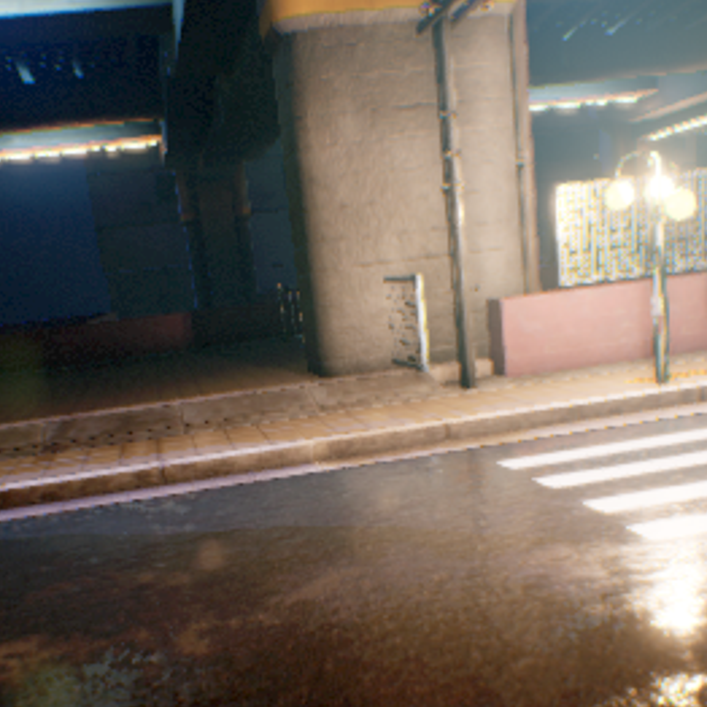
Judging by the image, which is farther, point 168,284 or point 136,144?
point 168,284

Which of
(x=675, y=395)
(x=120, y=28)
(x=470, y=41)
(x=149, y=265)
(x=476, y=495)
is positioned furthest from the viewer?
(x=149, y=265)

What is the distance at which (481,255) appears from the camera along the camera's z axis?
1242 cm

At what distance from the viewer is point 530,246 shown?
13.1 metres

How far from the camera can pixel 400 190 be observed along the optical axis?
39.7 ft

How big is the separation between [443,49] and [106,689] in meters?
8.36

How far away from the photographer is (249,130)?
28.9 metres

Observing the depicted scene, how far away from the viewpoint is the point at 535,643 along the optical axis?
3901mm

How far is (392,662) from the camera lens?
3.84 m

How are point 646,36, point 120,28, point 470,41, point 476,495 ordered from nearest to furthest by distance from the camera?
point 476,495
point 470,41
point 120,28
point 646,36

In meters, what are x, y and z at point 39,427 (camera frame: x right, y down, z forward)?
(-3.77, 0.92, 10.07)

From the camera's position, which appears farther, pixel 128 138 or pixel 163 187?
pixel 163 187

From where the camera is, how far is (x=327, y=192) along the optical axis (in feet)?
39.0

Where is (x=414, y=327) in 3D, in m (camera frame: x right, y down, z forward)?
(0.81, -0.28, 12.26)

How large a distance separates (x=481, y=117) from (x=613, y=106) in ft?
116

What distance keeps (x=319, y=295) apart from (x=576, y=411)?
14.2 feet

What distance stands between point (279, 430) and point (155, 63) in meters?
25.1

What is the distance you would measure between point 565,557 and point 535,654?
1.32 metres

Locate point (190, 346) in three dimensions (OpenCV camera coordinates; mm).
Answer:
(-3959, -51, 20663)

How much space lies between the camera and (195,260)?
1649 inches

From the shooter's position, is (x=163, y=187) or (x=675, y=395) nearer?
(x=675, y=395)

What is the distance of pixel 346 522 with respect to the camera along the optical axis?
20.4ft

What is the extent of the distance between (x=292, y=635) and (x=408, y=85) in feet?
30.4
